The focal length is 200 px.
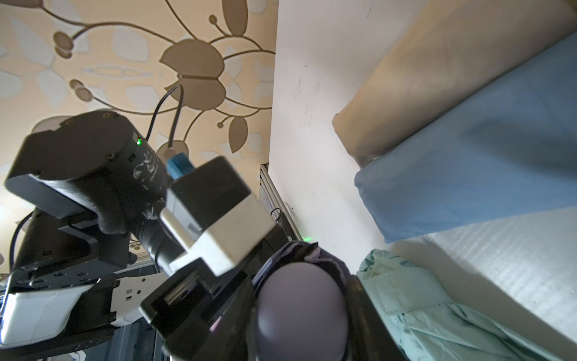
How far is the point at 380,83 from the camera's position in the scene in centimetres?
16.1

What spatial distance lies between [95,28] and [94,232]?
1.446ft

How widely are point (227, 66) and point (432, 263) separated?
1.835 feet

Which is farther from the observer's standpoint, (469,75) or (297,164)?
(297,164)

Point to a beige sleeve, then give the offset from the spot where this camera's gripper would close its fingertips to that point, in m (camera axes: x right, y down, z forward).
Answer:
[437,78], offset (0.093, -0.111, 0.037)

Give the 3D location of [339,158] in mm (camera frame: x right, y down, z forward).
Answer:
(66, -24, 287)

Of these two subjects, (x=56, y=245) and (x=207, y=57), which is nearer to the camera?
(x=56, y=245)

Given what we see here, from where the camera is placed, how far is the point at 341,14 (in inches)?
10.00

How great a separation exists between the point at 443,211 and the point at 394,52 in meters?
0.115

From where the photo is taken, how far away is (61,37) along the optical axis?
385 millimetres

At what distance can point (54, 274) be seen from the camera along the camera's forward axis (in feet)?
0.551

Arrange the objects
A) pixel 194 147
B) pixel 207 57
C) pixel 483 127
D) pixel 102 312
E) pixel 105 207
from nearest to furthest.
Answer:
pixel 483 127 < pixel 105 207 < pixel 102 312 < pixel 207 57 < pixel 194 147

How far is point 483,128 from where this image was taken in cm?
11.3

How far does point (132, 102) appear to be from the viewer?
0.480 m

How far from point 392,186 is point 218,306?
6.50 inches

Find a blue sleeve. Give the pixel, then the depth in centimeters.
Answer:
(467, 172), 12.4 centimeters

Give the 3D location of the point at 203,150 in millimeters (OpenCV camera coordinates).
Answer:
(-270, -74, 608)

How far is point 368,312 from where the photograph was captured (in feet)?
0.233

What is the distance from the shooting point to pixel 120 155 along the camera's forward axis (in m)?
0.151
